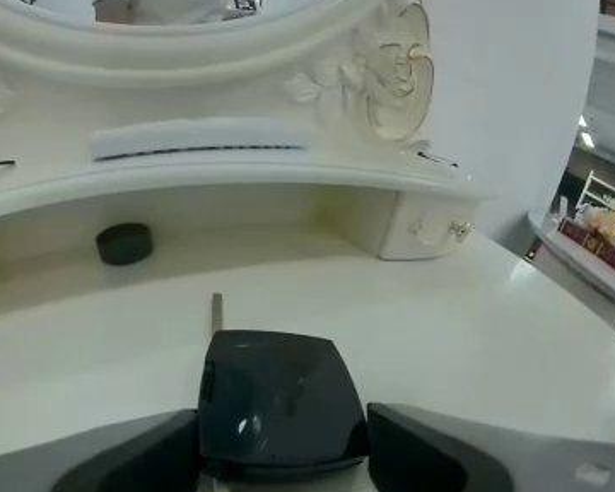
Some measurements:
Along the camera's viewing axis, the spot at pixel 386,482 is 7.3 centimeters out.
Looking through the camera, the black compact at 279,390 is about 9.7 centimeters away.
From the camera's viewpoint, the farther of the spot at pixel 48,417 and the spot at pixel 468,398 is the spot at pixel 468,398.
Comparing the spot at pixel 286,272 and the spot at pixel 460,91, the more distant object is the spot at pixel 460,91.
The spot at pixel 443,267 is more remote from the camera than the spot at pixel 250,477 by 20.9 centimeters.
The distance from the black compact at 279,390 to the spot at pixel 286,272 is 12.8 centimeters.
